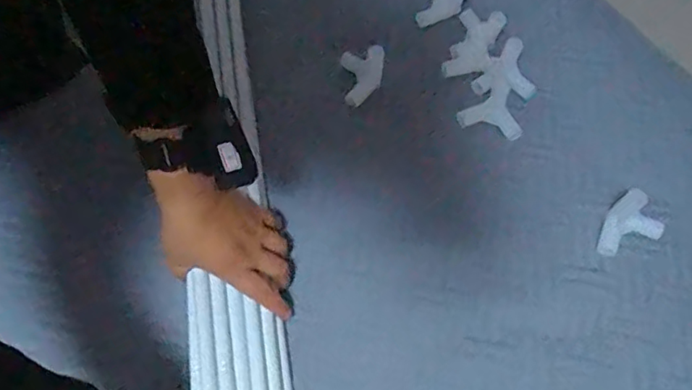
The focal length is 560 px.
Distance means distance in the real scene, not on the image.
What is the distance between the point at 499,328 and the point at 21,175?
53.9 centimetres

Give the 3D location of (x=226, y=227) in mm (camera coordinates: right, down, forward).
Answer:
(-108, 29, 507)

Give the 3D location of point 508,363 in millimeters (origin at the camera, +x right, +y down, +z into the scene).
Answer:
(158, 164, 547)

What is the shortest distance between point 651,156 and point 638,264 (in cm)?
14.2

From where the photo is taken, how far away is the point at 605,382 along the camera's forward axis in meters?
0.533

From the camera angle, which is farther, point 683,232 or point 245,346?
point 683,232

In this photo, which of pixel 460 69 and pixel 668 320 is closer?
pixel 668 320

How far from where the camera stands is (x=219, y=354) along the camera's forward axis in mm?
507

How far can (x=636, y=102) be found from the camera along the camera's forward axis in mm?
673

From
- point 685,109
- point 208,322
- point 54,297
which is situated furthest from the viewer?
point 685,109

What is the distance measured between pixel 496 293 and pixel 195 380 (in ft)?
1.020

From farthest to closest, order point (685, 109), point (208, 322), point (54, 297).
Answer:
1. point (685, 109)
2. point (54, 297)
3. point (208, 322)

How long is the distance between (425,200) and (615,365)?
0.246 m

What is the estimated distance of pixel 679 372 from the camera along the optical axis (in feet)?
1.774

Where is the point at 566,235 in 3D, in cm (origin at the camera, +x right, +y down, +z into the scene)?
(23.3, 4.3, 59.7)

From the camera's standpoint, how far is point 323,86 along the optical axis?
683 mm

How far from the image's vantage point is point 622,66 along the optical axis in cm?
68.3

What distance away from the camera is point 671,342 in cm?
55.0

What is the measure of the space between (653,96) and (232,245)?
51.2 cm

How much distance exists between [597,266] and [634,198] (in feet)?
0.256

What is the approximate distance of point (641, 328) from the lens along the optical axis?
1.818 feet

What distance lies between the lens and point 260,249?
20.97 inches

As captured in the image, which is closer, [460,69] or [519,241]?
[519,241]
